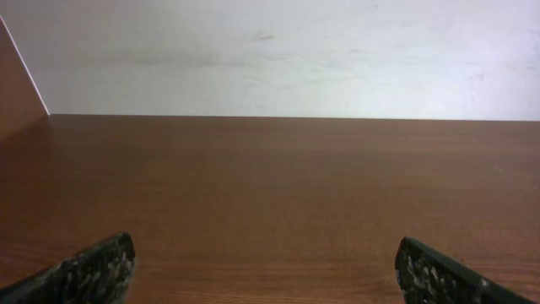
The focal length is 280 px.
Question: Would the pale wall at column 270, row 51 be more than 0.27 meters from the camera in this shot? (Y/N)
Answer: Y

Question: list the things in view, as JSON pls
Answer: ["brown wood-look surface", "pale wall-like area", "brown panel at left edge", "left gripper finger", "right gripper finger"]

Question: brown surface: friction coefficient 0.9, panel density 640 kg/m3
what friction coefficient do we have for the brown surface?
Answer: The brown surface's friction coefficient is given as 0.9.

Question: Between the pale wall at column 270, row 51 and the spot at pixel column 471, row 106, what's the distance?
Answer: 0.46 meters

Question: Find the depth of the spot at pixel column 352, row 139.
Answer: Roughly 0.53 meters.

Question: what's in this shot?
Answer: A bare, dark brown wood-look surface with a pale wall-like area above it, and two dark gripper fingers at the bottom corners.

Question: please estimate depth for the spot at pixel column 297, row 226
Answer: It's about 0.34 meters away.

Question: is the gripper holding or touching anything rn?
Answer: The gripper isn't holding anything; its fingers are apart with nothing between them.

